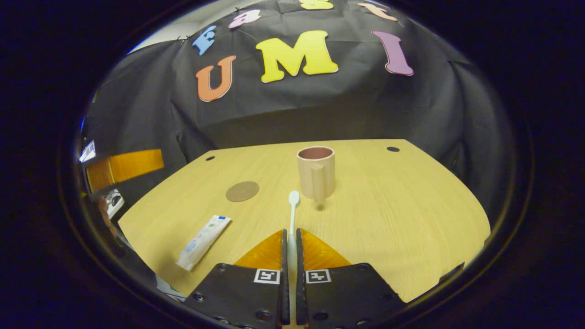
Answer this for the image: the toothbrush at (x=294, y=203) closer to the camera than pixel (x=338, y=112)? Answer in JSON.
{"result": true}
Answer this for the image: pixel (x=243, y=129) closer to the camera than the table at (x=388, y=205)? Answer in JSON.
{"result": false}
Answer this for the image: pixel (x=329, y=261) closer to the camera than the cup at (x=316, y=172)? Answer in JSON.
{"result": true}
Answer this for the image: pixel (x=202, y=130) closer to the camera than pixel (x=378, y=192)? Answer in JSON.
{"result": false}
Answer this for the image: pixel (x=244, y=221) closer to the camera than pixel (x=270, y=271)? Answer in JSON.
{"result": false}
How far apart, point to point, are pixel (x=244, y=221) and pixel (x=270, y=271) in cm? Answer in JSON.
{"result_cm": 21.1}
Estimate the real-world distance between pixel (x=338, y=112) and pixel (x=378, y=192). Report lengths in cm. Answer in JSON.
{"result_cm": 44.5}
